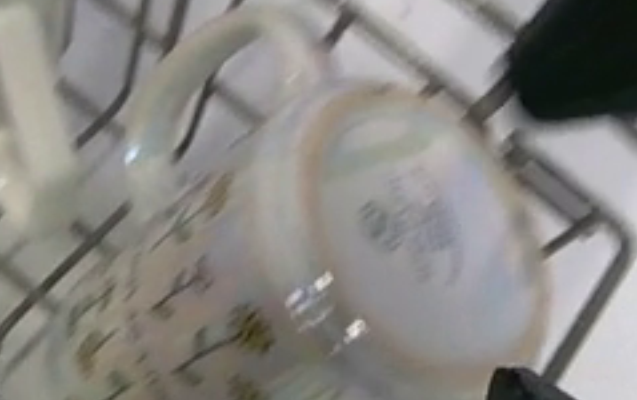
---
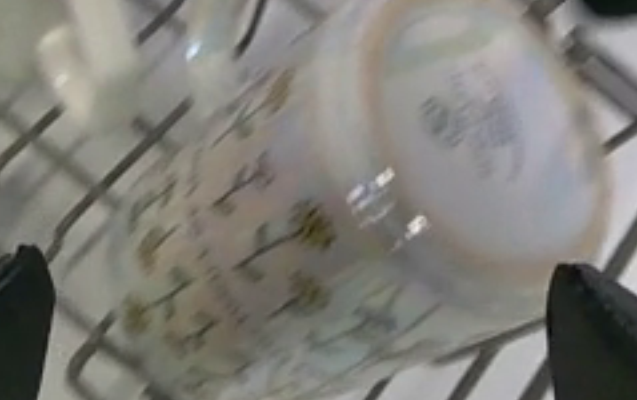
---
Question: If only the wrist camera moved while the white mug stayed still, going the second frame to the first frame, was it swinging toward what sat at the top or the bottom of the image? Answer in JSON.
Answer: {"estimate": "the top"}

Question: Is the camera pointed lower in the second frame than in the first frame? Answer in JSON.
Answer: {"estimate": "yes"}

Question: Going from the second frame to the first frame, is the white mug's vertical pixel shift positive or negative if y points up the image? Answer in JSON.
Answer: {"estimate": "negative"}

